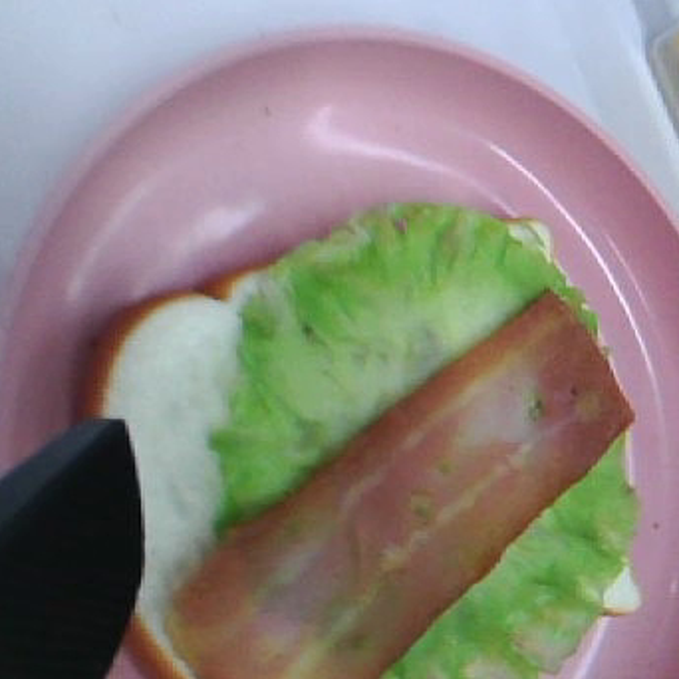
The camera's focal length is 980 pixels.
**Question:** Along the direction of approach, how far does the bacon at (310, 598) lie ahead of the tips?
A. 66 mm
B. 108 mm
C. 177 mm
D. 288 mm
**Answer:** A

**Question:** How far would the fingers have to move in a straight line to touch the plate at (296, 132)?
A. 88 mm
B. 155 mm
**Answer:** B

**Question:** If you want to line up with the bacon at (310, 598), is it a left or a right move?
A. left
B. right
**Answer:** A

**Question:** Teleop check: in the wrist view, should I jog up or down to line up with the bacon at (310, 598), and how far?
A. up 77 mm
B. down 77 mm
**Answer:** B

